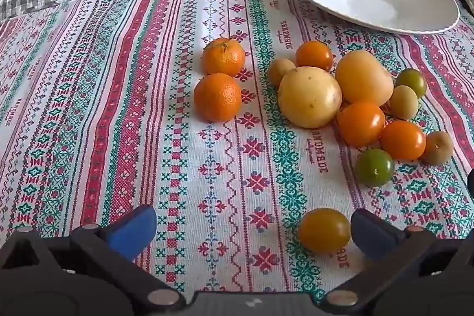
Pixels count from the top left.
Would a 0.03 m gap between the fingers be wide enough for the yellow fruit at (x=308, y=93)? no
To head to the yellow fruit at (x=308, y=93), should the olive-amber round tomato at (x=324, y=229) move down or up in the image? up
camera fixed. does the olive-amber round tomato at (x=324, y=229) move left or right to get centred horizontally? left
